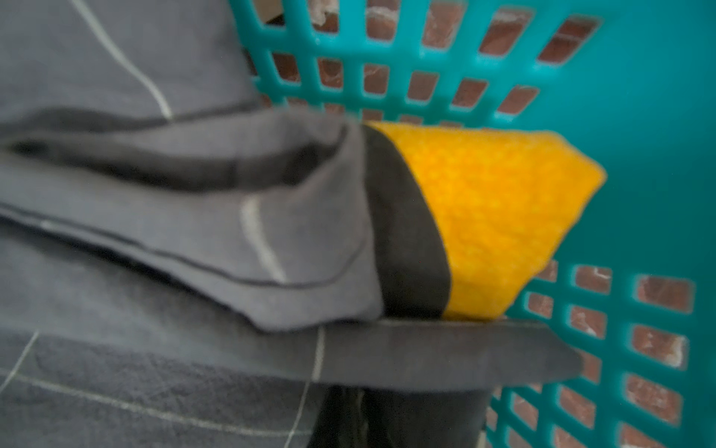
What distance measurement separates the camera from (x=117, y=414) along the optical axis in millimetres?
77

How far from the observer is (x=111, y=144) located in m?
0.055

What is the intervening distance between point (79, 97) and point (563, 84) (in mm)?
126

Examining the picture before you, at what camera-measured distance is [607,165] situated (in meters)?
0.070

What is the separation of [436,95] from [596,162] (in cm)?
5.2

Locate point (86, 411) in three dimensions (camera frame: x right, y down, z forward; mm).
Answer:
(-79, 52, 75)

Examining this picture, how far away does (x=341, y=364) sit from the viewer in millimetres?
67

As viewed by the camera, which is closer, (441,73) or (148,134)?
(148,134)

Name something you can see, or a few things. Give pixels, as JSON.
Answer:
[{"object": "yellow cloth", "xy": [485, 217]}]

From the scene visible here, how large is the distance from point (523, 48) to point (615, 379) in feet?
0.324

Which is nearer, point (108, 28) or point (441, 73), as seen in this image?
point (108, 28)

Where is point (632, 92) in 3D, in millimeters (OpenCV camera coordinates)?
(68, -30, 60)

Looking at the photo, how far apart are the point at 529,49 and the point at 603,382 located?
0.101 meters

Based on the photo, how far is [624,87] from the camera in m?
0.061

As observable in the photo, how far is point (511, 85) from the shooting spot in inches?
3.21

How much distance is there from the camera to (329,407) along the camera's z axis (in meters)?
0.068

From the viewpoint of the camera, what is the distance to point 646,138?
60 millimetres
